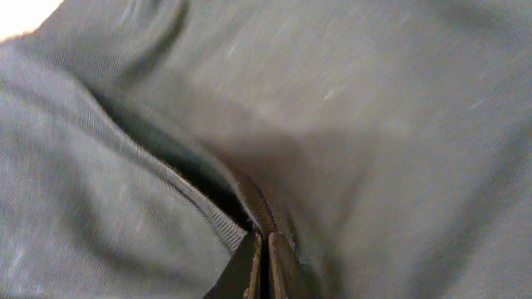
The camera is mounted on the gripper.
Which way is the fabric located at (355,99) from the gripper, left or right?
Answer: right
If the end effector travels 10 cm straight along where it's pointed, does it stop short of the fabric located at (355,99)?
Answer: no
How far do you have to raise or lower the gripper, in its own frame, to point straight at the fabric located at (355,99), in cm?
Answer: up: 3.5 cm
